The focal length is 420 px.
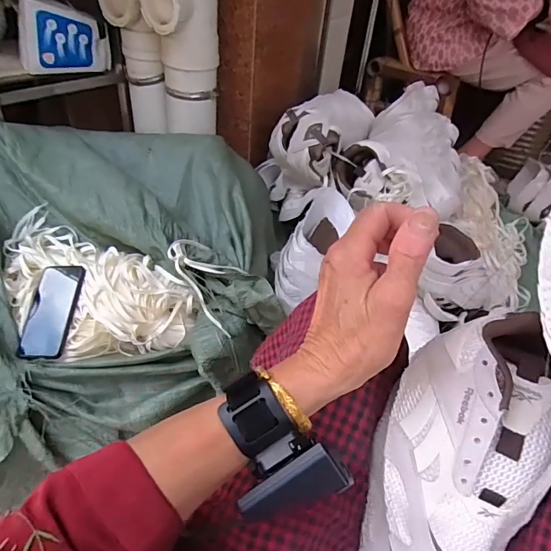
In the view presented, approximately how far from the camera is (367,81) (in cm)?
136.8

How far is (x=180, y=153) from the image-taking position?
0.868 meters

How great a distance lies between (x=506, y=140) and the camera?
1.282 metres

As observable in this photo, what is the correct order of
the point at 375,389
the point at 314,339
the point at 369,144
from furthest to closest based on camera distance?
1. the point at 369,144
2. the point at 375,389
3. the point at 314,339

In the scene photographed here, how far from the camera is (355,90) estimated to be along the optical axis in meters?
1.386

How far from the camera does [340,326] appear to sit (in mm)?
259

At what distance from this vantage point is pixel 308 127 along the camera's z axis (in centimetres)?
81.1

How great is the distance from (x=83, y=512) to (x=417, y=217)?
0.252 m

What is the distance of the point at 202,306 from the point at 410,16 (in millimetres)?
1088

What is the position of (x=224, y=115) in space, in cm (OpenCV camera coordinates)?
(-11.9, -37.5, 99.6)

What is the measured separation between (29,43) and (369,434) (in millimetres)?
1019

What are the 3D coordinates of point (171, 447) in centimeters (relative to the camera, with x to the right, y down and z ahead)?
(-6.3, 10.5, 25.2)

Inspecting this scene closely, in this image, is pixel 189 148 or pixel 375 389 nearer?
pixel 375 389

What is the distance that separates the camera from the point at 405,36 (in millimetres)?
1251

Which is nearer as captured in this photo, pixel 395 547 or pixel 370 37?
pixel 395 547

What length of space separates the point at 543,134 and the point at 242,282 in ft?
3.852

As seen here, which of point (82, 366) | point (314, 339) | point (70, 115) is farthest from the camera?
point (70, 115)

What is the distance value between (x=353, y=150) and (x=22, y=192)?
64.7 cm

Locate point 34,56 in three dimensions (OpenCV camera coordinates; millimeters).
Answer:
(-515, -467, 909)

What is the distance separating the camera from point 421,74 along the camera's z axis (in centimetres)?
124.9

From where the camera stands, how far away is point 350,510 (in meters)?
0.334

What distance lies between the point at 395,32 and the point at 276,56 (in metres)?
0.513

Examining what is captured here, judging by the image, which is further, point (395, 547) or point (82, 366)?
point (82, 366)
